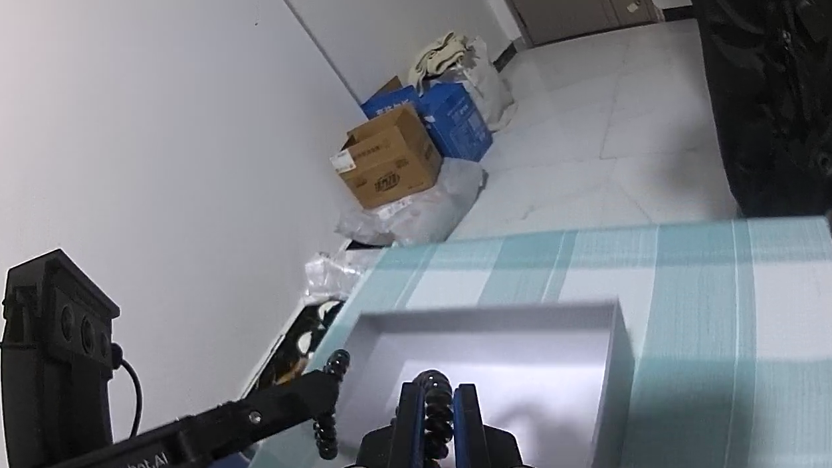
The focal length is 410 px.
Query: As the camera sees it, how much left or right, up or down, and forward or back does the box at column 389, row 159 need to travel to get to the plastic bag at column 426, row 217?
Result: right 10.9 centimetres, down 17.2 centimetres, back 0.2 centimetres
Query: I'm curious, is the box at column 389, row 159 narrower than 15 centimetres? Write 1 for yes and 0 for no.
Result: 0
